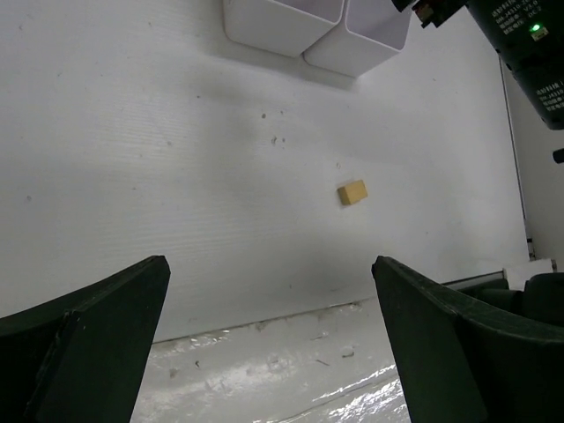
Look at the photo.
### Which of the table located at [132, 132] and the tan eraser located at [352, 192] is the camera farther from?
the tan eraser

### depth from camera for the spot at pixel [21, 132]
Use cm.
24.5 centimeters

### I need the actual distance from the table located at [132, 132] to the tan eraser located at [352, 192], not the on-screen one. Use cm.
23.8 centimeters

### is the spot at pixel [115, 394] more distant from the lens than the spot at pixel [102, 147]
no

